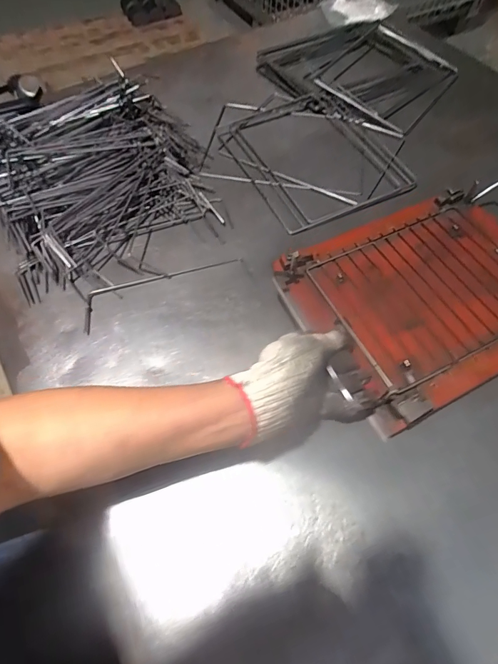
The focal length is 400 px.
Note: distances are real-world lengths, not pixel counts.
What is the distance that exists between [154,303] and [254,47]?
58.1 cm

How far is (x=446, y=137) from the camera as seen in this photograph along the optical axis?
63.2 centimetres

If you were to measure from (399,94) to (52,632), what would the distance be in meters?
0.90

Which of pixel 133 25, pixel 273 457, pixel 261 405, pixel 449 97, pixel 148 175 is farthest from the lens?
pixel 133 25

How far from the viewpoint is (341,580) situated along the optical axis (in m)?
0.35

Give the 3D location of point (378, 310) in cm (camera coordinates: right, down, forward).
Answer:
(15.2, -2.5, 47.1)

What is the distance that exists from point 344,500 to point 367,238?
0.32 meters

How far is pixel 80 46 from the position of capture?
1879 mm

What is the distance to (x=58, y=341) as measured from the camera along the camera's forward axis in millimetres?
466

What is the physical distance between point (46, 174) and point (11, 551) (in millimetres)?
462

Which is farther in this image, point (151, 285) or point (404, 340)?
point (151, 285)

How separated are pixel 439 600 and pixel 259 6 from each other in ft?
8.21

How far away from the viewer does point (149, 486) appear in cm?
39.2

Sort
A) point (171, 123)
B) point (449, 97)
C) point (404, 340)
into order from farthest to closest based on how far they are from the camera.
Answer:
point (449, 97), point (171, 123), point (404, 340)

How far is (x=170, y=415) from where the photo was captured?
12.20 inches

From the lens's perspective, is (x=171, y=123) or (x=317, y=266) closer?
(x=317, y=266)

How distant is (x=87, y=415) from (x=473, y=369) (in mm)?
388

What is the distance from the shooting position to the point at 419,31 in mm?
1983

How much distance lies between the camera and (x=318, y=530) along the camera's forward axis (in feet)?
1.20

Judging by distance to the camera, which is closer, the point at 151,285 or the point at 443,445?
the point at 443,445

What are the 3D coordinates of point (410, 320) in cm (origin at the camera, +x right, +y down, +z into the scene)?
(18.8, -1.4, 46.6)

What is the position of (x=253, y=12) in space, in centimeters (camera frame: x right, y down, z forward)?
(2.4, -164.0, 206.1)

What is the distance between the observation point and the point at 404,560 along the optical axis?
355 mm
